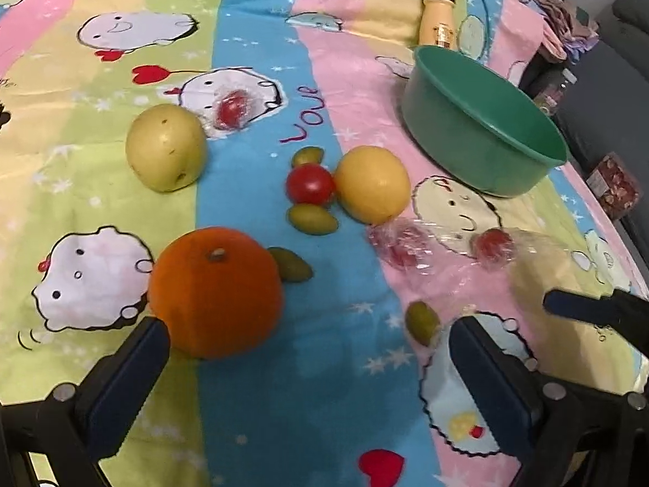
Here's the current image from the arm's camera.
1. i need the depth for the small green fruit located at 311,220
I need it in cm. Leave out the unit.
21.6
2. Distance of the red tomato located at 308,183 from the lens in cm? Leave out the unit.
22.3
3. Does the yellow citrus fruit located at 372,183 measure less than 9.1 cm from side to side? Answer yes or no.
Yes
4. Quick check: width of the red tomato located at 308,183 in cm? Leave out the unit.
3.3
